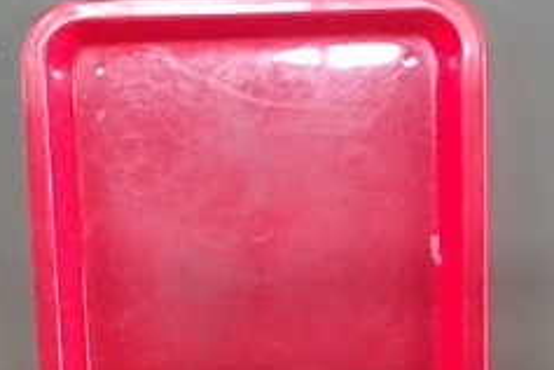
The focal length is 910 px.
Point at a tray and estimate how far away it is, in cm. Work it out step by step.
Position in the image: (255, 272)
Edges: (33, 281), (486, 266)
Span in pixels = sqrt((486 - 33)**2 + (281 - 266)**2) = 453 px
Physical span ~ 26.8 cm
Depth = focal length * physical span / span in pixels = 910 * 26.8 / 453 = 53.8 cm
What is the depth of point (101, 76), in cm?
54.7
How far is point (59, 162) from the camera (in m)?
0.538
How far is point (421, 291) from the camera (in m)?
0.557
